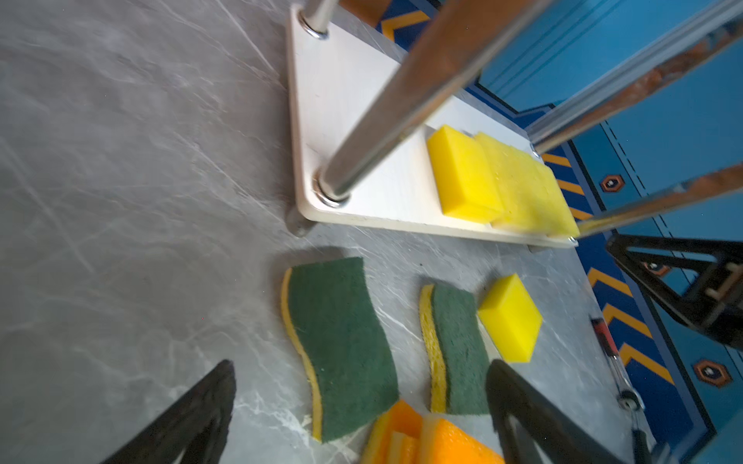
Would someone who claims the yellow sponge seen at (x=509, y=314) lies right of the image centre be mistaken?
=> no
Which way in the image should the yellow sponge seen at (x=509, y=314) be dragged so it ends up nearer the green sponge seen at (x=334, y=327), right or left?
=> left
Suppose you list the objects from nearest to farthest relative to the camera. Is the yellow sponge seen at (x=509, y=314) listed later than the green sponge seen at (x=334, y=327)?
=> yes
